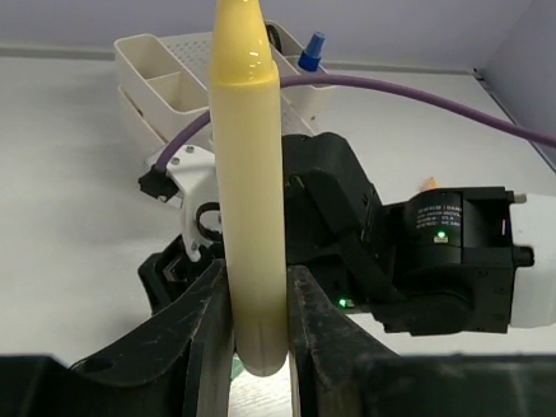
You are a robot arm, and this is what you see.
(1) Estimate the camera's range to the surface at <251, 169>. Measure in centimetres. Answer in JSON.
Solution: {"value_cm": 10.4}
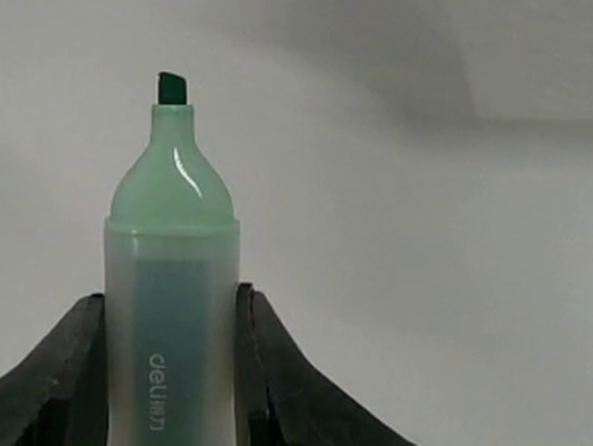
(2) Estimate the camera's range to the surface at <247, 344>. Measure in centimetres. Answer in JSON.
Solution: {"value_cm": 11.8}
